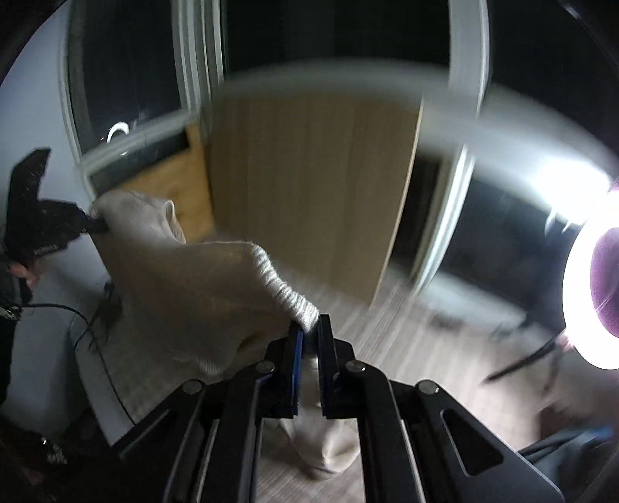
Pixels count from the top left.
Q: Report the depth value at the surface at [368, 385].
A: 6.5 cm
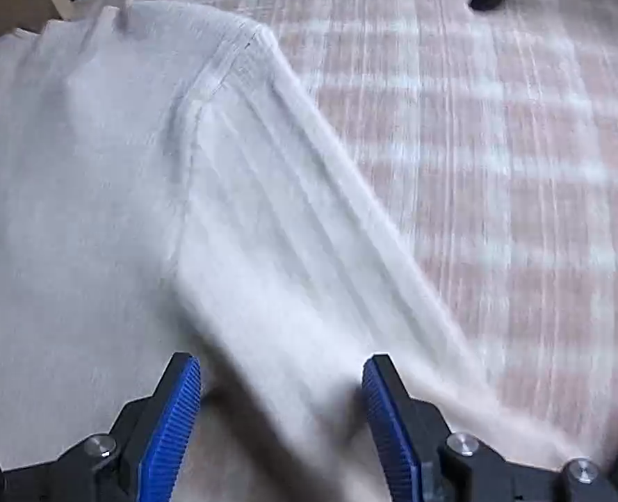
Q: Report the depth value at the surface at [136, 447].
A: 7.4 cm
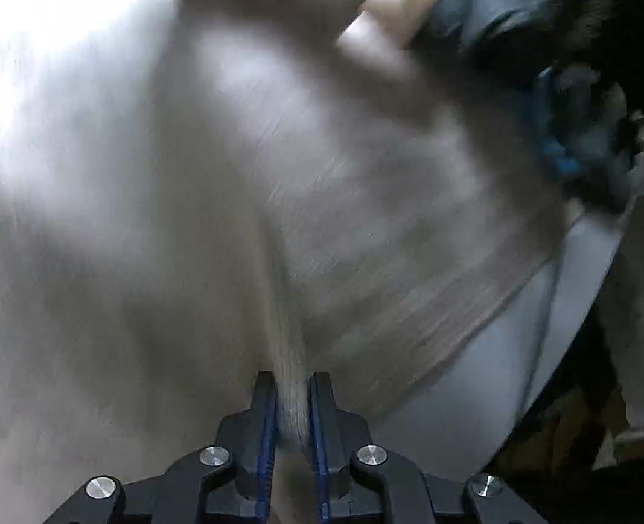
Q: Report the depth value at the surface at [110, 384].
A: 12.2 cm
